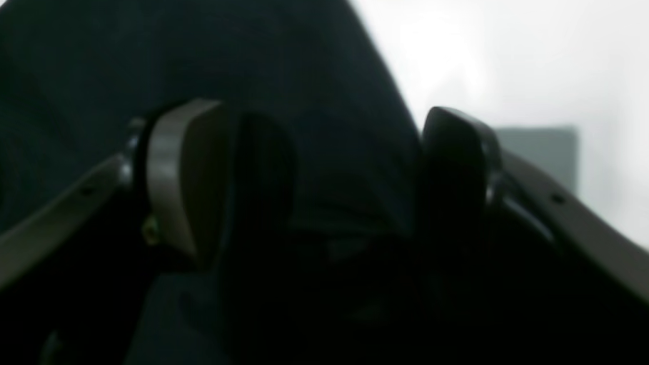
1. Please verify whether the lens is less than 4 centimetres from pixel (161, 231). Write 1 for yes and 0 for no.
0
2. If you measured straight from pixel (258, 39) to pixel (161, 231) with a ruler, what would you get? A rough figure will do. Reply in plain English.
Measured point to point, pixel (258, 39) and pixel (161, 231) are 7 centimetres apart.
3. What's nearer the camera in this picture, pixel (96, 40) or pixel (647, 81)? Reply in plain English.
In this photo, of pixel (96, 40) and pixel (647, 81), the one closer to the camera is pixel (647, 81).
